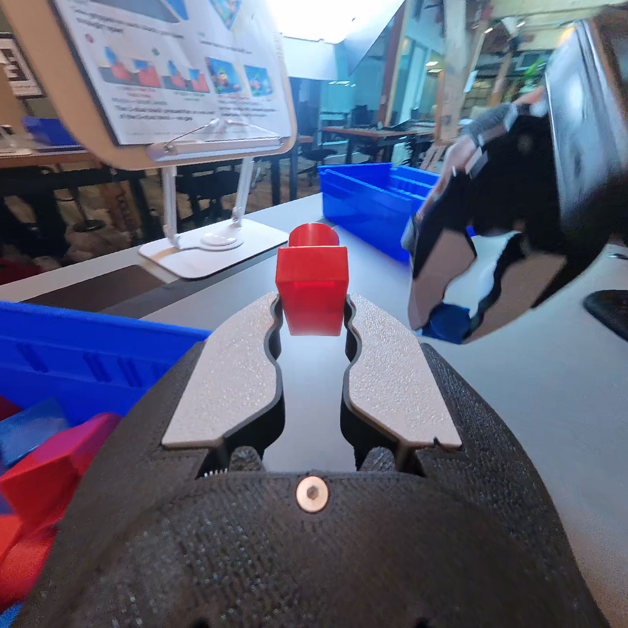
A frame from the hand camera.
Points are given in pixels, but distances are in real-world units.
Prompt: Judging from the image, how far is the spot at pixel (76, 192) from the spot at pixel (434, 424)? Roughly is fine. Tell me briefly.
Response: Looks like 120 inches.

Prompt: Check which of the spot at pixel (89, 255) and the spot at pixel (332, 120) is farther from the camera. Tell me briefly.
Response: Looks like the spot at pixel (332, 120).

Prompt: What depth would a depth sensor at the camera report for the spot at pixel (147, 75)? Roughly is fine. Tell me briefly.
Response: About 11 inches from the camera.

